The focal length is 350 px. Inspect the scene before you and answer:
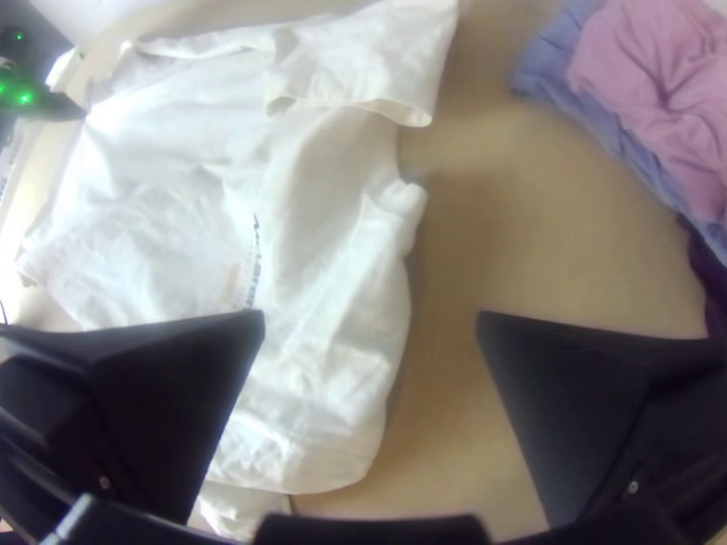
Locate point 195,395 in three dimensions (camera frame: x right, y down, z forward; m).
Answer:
(-0.040, 0.030, 0.072)

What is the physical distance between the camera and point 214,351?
0.265ft

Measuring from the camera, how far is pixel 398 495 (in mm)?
213

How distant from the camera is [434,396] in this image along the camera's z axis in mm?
223

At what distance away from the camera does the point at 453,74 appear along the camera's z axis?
267 millimetres

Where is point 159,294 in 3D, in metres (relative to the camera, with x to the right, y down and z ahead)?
(-0.190, 0.025, 0.284)

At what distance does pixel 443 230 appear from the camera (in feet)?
0.799

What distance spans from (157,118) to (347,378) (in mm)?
373

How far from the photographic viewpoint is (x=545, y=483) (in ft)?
0.227

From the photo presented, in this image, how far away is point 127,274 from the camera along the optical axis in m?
0.299

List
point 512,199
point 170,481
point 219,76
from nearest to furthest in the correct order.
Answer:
point 170,481
point 512,199
point 219,76

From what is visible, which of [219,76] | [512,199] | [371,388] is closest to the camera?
[371,388]

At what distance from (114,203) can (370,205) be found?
0.310 meters

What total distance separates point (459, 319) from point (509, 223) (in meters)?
0.078

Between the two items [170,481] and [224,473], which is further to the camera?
[224,473]

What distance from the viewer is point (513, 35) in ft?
0.860

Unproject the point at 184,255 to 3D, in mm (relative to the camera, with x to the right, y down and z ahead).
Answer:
(-163, -11, 286)

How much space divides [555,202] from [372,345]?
0.556 feet

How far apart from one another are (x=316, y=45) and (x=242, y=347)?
281 millimetres

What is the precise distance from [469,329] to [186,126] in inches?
13.57

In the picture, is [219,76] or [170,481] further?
[219,76]

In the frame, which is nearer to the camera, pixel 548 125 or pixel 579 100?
pixel 579 100

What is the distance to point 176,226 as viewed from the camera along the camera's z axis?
0.967 feet
